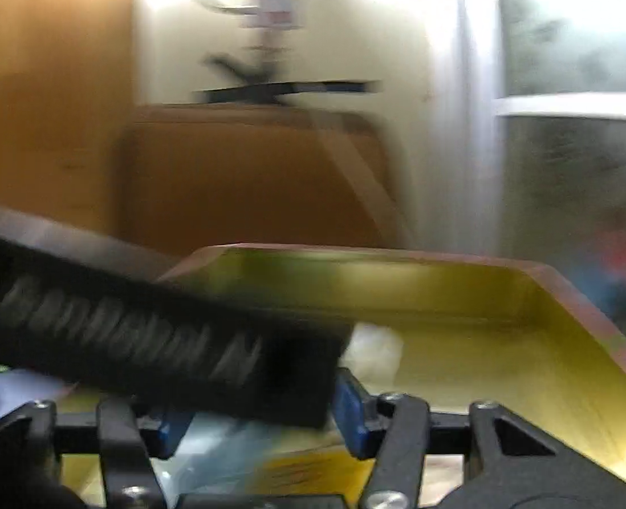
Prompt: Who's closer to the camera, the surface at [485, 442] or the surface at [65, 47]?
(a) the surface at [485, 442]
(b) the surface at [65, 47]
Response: a

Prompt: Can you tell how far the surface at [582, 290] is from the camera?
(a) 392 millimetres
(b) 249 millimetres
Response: a

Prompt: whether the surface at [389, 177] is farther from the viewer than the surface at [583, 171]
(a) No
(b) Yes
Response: b

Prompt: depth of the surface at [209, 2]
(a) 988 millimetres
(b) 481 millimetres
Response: b

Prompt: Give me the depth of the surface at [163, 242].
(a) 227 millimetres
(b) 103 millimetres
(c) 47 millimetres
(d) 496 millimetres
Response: d

